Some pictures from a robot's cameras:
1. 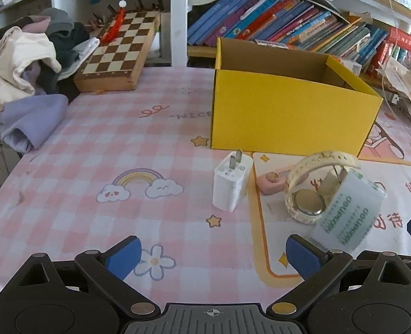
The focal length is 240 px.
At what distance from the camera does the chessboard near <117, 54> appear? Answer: Around 47.8 centimeters
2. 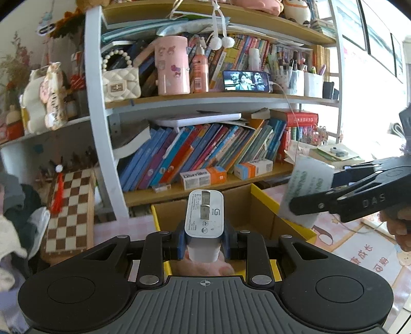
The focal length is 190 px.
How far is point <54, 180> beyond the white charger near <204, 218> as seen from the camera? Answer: Around 32.3 centimeters
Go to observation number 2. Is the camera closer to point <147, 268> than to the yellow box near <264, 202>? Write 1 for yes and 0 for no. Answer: 1
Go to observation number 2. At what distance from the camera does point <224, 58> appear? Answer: Around 53.2 centimeters
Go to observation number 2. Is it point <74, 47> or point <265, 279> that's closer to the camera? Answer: Point <265, 279>
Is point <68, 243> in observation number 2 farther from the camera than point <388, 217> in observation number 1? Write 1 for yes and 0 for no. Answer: 1
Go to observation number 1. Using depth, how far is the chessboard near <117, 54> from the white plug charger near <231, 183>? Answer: Around 43.3 centimeters
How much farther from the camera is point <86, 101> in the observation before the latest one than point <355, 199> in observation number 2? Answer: 34.0 centimeters
